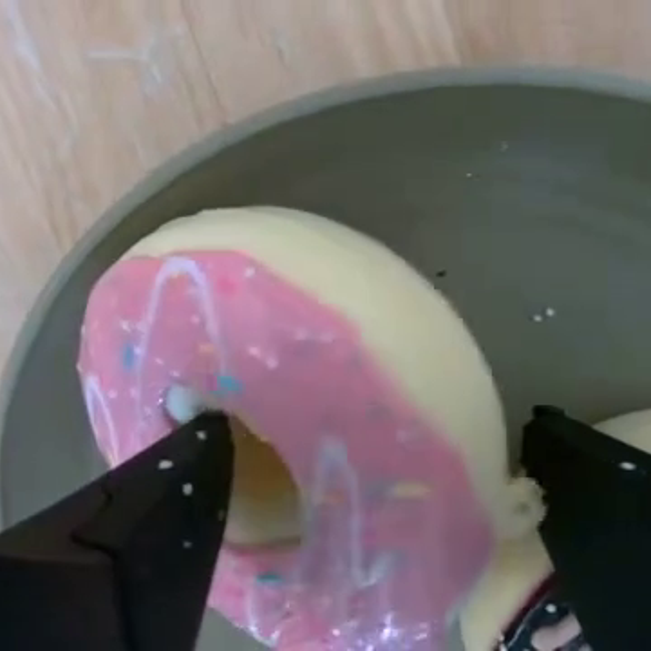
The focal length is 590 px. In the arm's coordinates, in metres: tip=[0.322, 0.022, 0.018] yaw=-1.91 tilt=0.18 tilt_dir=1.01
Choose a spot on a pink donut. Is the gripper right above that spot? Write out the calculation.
Pink donut: at (283, 362)
Where the gripper would land: (378, 426)
Gap right in the image ≈ -0.015 m
Gap up in the image ≈ 0.017 m
Image right, in the arm's axes = (cos(yaw), sin(yaw)) = (cos(-1.91), sin(-1.91)) = (-0.333, -0.943)
Image up, in the arm's axes = (-sin(yaw), cos(yaw)) = (0.943, -0.333)
Move = gap right · image right + gap up · image up = -0.015 · (-0.333, -0.943) + 0.017 · (0.943, -0.333) = (0.021, 0.008) m
Goal = tip + move = (0.322, 0.022) + (0.021, 0.008) = (0.343, 0.030) m
Length of the move = √(0.021² + 0.008²) = 0.022 m
Lined up (within 0.02 m)? 0.022 ≥ 0.02, so no
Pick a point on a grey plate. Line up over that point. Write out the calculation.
Grey plate: at (608, 199)
Where the gripper would land: (378, 426)
Gap right in the image ≈ 0.041 m
Gap up in the image ≈ 0.040 m
Image right, in the arm's axes = (cos(yaw), sin(yaw)) = (cos(-1.91), sin(-1.91)) = (-0.333, -0.943)
Image up, in the arm's axes = (-sin(yaw), cos(yaw)) = (0.943, -0.333)
Move = gap right · image right + gap up · image up = 0.041 · (-0.333, -0.943) + 0.040 · (0.943, -0.333) = (0.024, -0.052) m
Goal = tip + move = (0.322, 0.022) + (0.024, -0.052) = (0.346, -0.030) m
Length of the move = √(0.024² + (-0.052)²) = 0.057 m
Lined up already (within 0.02 m)? 0.057 ≥ 0.02, so no
